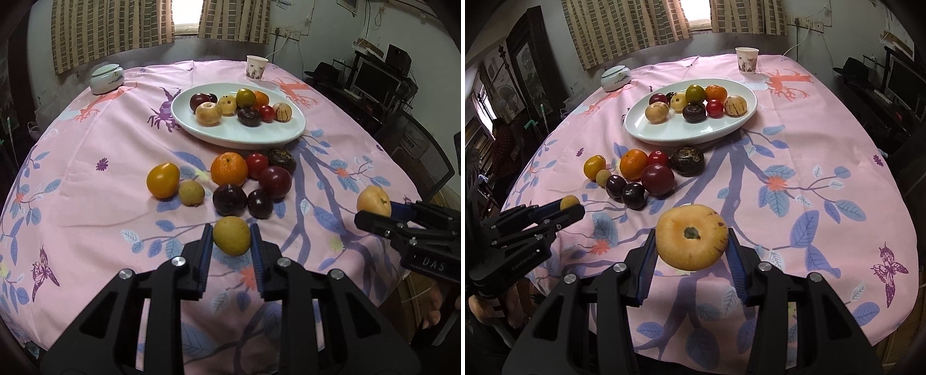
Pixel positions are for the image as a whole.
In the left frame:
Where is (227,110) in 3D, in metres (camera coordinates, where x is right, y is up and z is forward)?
(-0.006, 0.135, 0.313)

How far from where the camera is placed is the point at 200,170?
231mm

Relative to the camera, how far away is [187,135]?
0.271 metres

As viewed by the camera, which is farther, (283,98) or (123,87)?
(123,87)

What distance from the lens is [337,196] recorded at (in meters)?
0.226

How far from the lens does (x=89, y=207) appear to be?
0.176 m

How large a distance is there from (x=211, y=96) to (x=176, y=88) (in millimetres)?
174

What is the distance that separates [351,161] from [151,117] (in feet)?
1.294

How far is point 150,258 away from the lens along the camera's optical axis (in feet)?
0.496

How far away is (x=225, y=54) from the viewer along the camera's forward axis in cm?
100.2

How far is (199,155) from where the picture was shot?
0.250 metres

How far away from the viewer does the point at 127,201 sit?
19.1cm

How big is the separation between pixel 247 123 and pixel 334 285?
29.1cm

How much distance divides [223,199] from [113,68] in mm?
616

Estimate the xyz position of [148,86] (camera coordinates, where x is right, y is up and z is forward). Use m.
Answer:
(-0.240, 0.283, 0.426)

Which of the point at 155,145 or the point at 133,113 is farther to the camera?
the point at 133,113

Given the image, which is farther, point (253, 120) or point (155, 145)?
point (253, 120)
